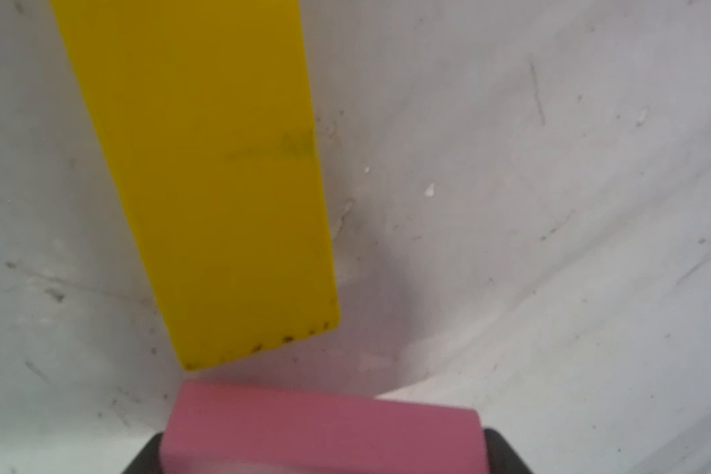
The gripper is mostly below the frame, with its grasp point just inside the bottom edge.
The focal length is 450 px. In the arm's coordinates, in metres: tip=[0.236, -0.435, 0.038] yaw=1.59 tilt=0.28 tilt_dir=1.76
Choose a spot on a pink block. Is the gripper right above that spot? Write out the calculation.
Pink block: at (322, 466)
Going straight down, the gripper lands at: (328, 457)
Gap right in the picture ~ -0.003 m
Gap up in the picture ~ 0.010 m
Picture right, in the arm's axes = (cos(yaw), sin(yaw)) = (cos(1.59), sin(1.59)) = (-0.019, 1.000)
Picture up, in the arm's axes = (-sin(yaw), cos(yaw)) = (-1.000, -0.019)
Move = gap right * picture right + gap up * picture up = -0.003 * (-0.019, 1.000) + 0.010 * (-1.000, -0.019) = (-0.010, -0.003) m
Goal = tip + move = (0.236, -0.435) + (-0.010, -0.003) = (0.226, -0.438) m
Distance to move = sqrt((-0.010)**2 + (-0.003)**2) = 0.010 m
Lined up (within 0.02 m)? 0.010 < 0.02, so yes
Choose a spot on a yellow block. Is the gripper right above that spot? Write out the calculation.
Yellow block: at (183, 85)
Going straight down, the gripper lands at: (328, 457)
Gap right in the picture ~ -0.020 m
Gap up in the picture ~ 0.073 m
Picture right, in the arm's axes = (cos(yaw), sin(yaw)) = (cos(1.59), sin(1.59)) = (-0.019, 1.000)
Picture up, in the arm's axes = (-sin(yaw), cos(yaw)) = (-1.000, -0.019)
Move = gap right * picture right + gap up * picture up = -0.020 * (-0.019, 1.000) + 0.073 * (-1.000, -0.019) = (-0.073, -0.021) m
Goal = tip + move = (0.236, -0.435) + (-0.073, -0.021) = (0.163, -0.456) m
Distance to move = sqrt((-0.073)**2 + (-0.021)**2) = 0.076 m
Lined up (within 0.02 m)? 0.076 >= 0.02, so no
